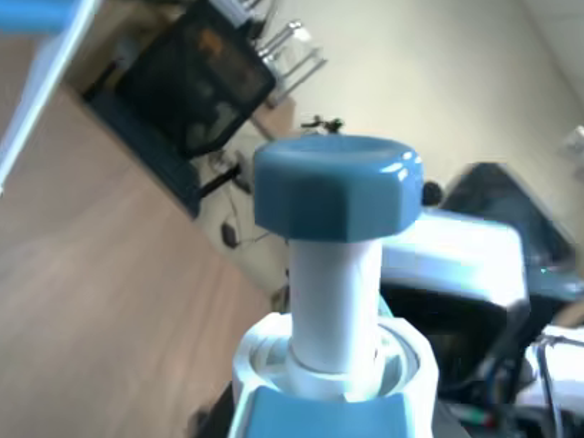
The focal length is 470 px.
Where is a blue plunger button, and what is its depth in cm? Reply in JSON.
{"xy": [338, 183], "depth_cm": 6.3}
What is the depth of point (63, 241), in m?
0.593
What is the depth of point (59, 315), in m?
0.516
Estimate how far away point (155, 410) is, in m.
0.545
